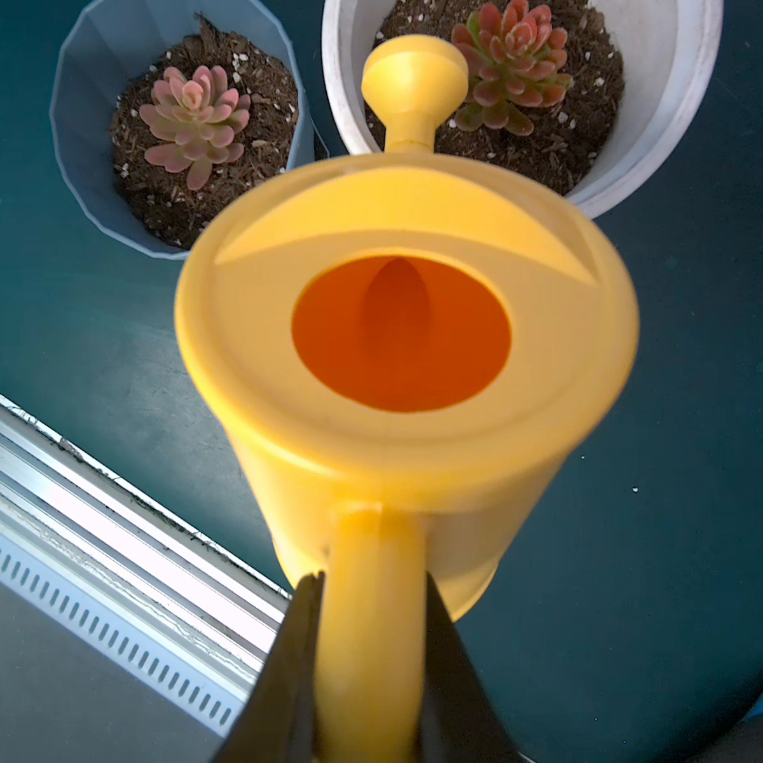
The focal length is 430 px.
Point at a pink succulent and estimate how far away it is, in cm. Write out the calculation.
Pixel: (198, 115)
Endpoints: (165, 167), (226, 77)
Span in the image = sqrt((226 - 165)^2 + (167 - 77)^2) = 109 px
Real span ≈ 6.2 cm
Depth = focal length * real span / span in the image = 430 * 6.2 / 109 = 24.5 cm
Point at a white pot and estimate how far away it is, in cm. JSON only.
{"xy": [664, 33], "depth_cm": 20.0}
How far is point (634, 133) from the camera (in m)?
0.21
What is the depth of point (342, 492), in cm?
6.3
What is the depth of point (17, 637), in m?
0.41
